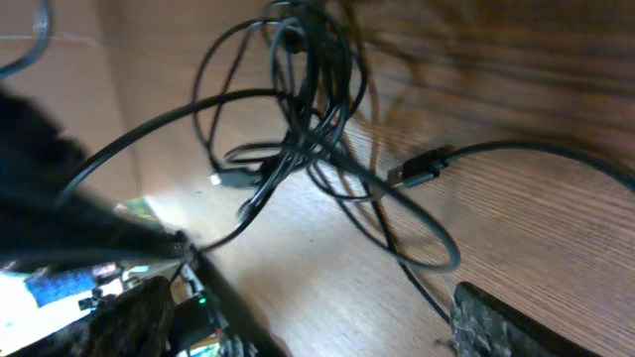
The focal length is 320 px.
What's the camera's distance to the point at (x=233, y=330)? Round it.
0.43 metres
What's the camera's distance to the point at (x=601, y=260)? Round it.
0.12 metres
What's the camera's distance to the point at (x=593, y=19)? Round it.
0.10 metres
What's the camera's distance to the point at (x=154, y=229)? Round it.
0.14 metres
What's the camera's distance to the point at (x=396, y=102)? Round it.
0.17 metres
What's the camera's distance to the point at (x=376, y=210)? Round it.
0.20 metres
